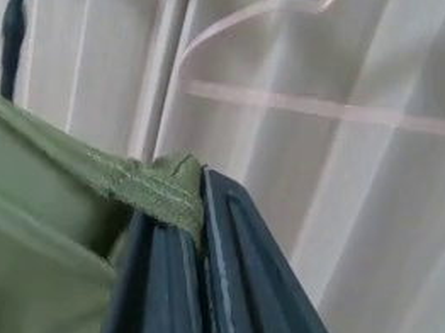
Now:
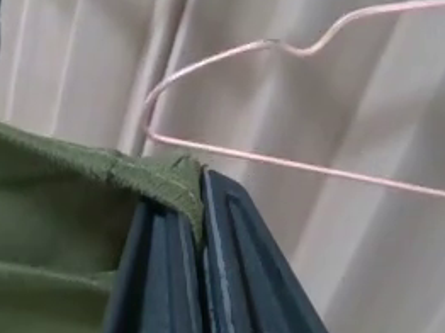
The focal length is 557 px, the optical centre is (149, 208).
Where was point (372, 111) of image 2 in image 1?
[378, 61]
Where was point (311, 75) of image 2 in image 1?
[318, 33]
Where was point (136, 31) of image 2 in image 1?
[147, 4]
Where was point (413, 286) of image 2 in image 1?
[423, 222]
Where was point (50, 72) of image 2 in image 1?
[67, 48]
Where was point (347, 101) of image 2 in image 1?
[353, 55]
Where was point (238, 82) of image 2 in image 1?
[250, 44]
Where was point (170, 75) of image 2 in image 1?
[184, 43]
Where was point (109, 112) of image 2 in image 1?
[126, 83]
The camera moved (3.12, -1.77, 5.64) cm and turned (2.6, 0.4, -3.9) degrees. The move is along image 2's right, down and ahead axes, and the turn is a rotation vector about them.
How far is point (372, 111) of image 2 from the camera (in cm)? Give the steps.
Same point in image 1: (378, 61)
Lens distortion: small
With the camera's turn undone = (378, 61) rotated by (-2.6, -0.4, 3.9) degrees = (380, 104)
Parallax in x = 380 − 372 = 8 px, too small to triangulate
Estimated depth ≈ 65.7 cm
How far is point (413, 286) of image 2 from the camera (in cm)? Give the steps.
Same point in image 1: (423, 222)
Lens distortion: small
With the camera's turn undone = (423, 222) rotated by (-2.6, -0.4, 3.9) degrees = (417, 266)
Parallax in y = 266 − 286 = -20 px
Pixels from centre = 266 − 208 = 58 px
Depth = (focal length × move down − pixels from centre × move ahead) / parallax = (557 × (-1.77) − 58 × 5.64) / (-20) = (-985.89 − 327.12) / (-20) = -1313.01 / (-20) = 65.7 cm
